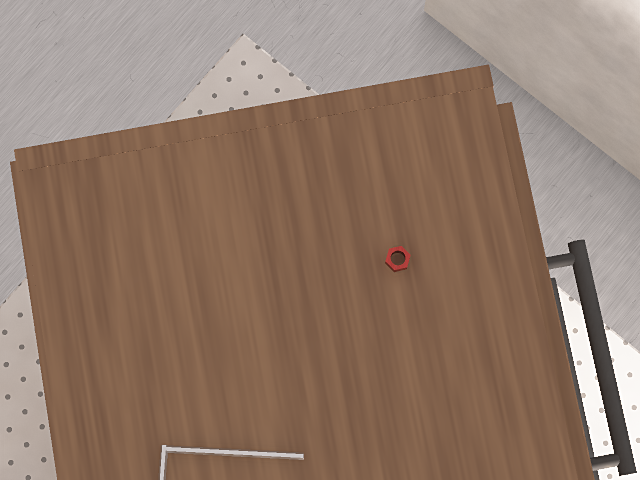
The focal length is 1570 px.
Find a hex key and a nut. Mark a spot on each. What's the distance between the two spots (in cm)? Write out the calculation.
Hex key: pixel (221, 452), depth ≈ 87.7 cm
Nut: pixel (394, 266), depth ≈ 89.5 cm
Gap in the image plane ≈ 14.2 cm
Depth gap = 89.5 - 87.7 = 1.8 cm
Total distance = √(gap in the image plane² + depth gap²) = √(14.2² + 1.8²) = 14.3 cm
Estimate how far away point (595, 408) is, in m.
1.284
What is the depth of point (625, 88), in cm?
175.6
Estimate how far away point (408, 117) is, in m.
0.920
